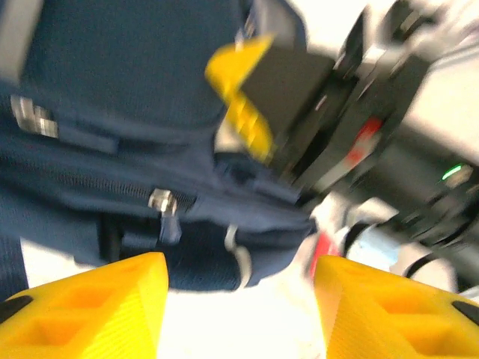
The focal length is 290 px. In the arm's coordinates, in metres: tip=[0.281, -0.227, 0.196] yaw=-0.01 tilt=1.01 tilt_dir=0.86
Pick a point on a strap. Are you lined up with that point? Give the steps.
Strap: pixel (13, 282)
Where the gripper would land if lowered straight down: (103, 250)
Gap right in the image ≈ -0.035 m
Gap up in the image ≈ -0.022 m
Image right, in the arm's axes = (cos(yaw), sin(yaw)) = (cos(-0.01), sin(-0.01)) = (1.000, -0.010)
Image up, in the arm's axes = (-sin(yaw), cos(yaw)) = (0.010, 1.000)
Move = gap right * image right + gap up * image up = -0.035 * (1.000, -0.010) + (-0.022) * (0.010, 1.000) = (-0.035, -0.022) m
New position = tip + move = (0.281, -0.227) + (-0.035, -0.022) = (0.246, -0.249) m
Length of the move = sqrt((-0.035)^2 + (-0.022)^2) = 0.041 m
Lined up (within 0.02 m)? 0.041 >= 0.02, so no
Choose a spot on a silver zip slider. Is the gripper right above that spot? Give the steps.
Silver zip slider: pixel (162, 200)
Where the gripper would land if lowered straight down: (103, 250)
Gap right in the image ≈ 0.023 m
Gap up in the image ≈ 0.031 m
Image right, in the arm's axes = (cos(yaw), sin(yaw)) = (cos(-0.01), sin(-0.01)) = (1.000, -0.010)
Image up, in the arm's axes = (-sin(yaw), cos(yaw)) = (0.010, 1.000)
Move = gap right * image right + gap up * image up = 0.023 * (1.000, -0.010) + 0.031 * (0.010, 1.000) = (0.023, 0.031) m
New position = tip + move = (0.281, -0.227) + (0.023, 0.031) = (0.304, -0.196) m
Length of the move = sqrt(0.023^2 + 0.031^2) = 0.039 m
Lined up (within 0.02 m)? 0.039 >= 0.02, so no
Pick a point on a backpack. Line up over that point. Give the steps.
Backpack: pixel (114, 175)
Where the gripper would land if lowered straight down: (103, 250)
Gap right in the image ≈ -0.005 m (measured parallel to the ground, though from here the point appears right of the landing spot)
Gap up in the image ≈ 0.043 m
Image right, in the arm's axes = (cos(yaw), sin(yaw)) = (cos(-0.01), sin(-0.01)) = (1.000, -0.010)
Image up, in the arm's axes = (-sin(yaw), cos(yaw)) = (0.010, 1.000)
Move = gap right * image right + gap up * image up = -0.005 * (1.000, -0.010) + 0.043 * (0.010, 1.000) = (-0.005, 0.043) m
New position = tip + move = (0.281, -0.227) + (-0.005, 0.043) = (0.276, -0.184) m
Length of the move = sqrt((-0.005)^2 + 0.043^2) = 0.043 m
Lined up to begin with (within 0.02 m)? 0.043 >= 0.02, so no
